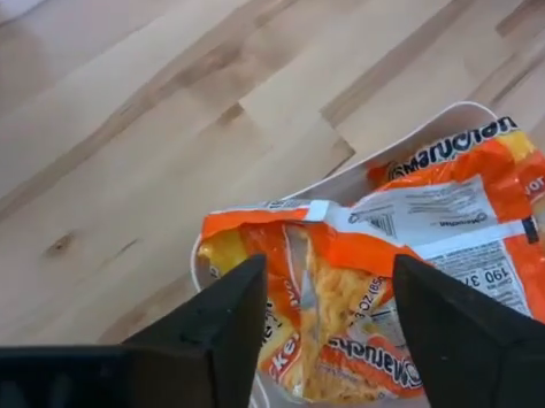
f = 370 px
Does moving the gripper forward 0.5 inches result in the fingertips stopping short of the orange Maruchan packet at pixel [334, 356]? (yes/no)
Yes.
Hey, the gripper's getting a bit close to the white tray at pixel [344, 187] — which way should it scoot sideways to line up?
right
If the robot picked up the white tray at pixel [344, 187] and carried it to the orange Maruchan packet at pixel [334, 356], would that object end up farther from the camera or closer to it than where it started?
closer
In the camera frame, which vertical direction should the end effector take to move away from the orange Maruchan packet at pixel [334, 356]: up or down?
up
